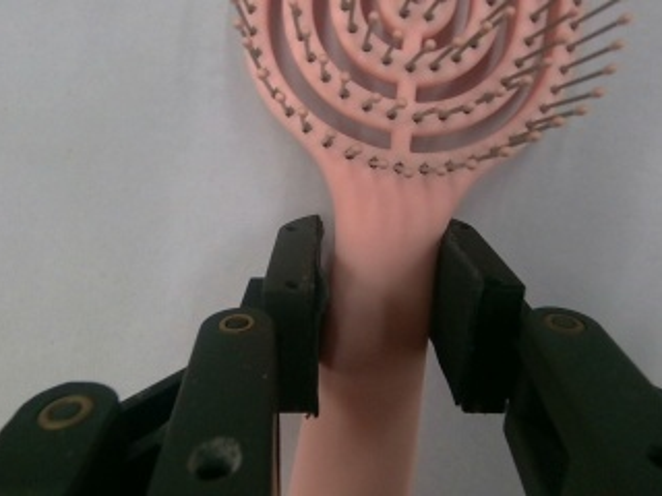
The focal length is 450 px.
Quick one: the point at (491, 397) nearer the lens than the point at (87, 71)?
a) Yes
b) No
a
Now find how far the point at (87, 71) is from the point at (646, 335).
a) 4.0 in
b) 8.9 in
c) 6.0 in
c
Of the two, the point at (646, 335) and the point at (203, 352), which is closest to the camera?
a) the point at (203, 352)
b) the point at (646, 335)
a
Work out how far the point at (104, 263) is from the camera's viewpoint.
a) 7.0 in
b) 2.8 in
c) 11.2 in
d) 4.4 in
d
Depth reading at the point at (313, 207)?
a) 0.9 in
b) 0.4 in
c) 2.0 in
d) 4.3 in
d
